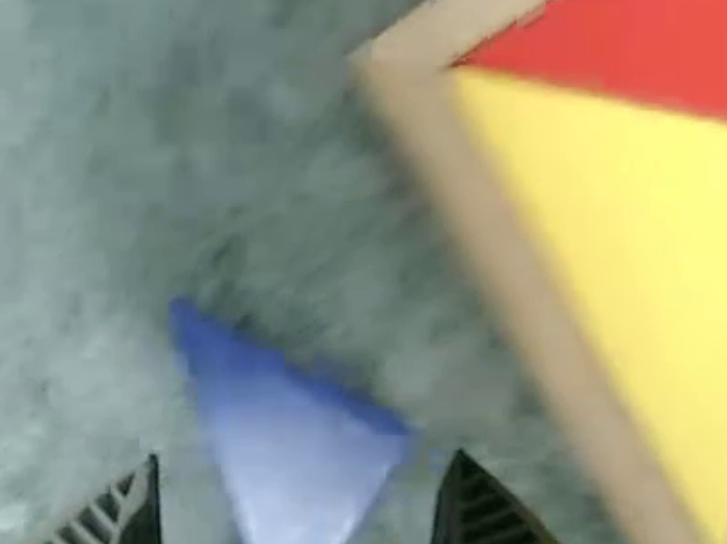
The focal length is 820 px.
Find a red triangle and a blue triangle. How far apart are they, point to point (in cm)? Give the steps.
Red triangle: at (700, 28), depth ≈ 11.9 cm
Blue triangle: at (305, 450), depth ≈ 14.5 cm
Gap across the image ≈ 8.4 cm
Depth gap = 14.5 - 11.9 = 2.6 cm
Total distance = √(gap across the image² + depth gap²) = √(8.4² + 2.6²) = 8.8 cm
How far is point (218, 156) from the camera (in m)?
0.137
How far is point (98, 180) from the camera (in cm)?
13.9
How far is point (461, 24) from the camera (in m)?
0.121
